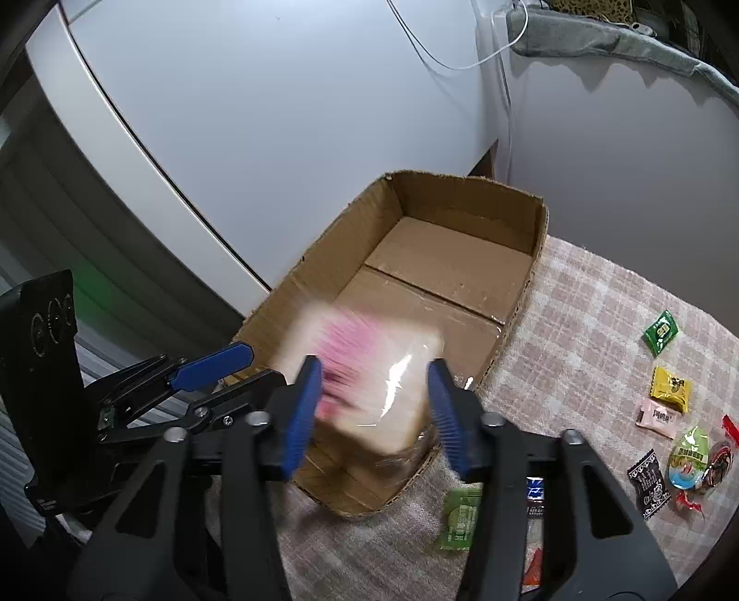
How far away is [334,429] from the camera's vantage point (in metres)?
0.170

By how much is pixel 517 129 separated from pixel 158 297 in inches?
30.30

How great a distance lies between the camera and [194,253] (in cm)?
21.5

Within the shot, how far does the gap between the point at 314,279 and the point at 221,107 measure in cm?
18.2

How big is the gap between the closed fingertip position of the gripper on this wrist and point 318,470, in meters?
0.106

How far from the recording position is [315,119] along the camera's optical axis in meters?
0.255

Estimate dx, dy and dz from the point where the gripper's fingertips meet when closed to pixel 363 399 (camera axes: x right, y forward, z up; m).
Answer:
(-0.006, 0.041, -0.030)

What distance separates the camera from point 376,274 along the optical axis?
279 millimetres

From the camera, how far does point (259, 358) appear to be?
0.232m

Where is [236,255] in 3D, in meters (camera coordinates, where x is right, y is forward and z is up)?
(-0.132, 0.257, 0.037)

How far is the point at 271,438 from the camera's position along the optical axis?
69 mm

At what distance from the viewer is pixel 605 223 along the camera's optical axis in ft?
1.678

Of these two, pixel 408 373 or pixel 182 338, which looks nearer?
pixel 408 373

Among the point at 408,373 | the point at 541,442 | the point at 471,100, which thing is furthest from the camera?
the point at 471,100

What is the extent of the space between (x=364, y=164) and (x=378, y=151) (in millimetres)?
29

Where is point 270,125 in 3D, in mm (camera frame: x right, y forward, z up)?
(-96, 225, 159)

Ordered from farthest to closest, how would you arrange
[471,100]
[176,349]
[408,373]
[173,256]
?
[471,100] > [176,349] > [173,256] > [408,373]

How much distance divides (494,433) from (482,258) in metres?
0.203

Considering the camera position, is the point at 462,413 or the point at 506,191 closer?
the point at 462,413

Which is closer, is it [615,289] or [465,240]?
[615,289]

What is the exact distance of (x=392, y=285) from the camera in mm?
264

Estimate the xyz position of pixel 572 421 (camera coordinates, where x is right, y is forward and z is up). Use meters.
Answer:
(0.141, 0.148, -0.090)

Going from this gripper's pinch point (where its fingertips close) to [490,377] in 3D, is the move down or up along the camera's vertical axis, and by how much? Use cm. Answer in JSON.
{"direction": "down", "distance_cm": 2.5}

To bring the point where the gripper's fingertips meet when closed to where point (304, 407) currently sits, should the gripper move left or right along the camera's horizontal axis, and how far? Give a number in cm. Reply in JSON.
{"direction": "left", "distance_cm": 2.3}

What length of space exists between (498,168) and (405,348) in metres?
0.669

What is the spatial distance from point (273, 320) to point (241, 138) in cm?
16.8

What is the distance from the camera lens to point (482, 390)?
0.188 metres
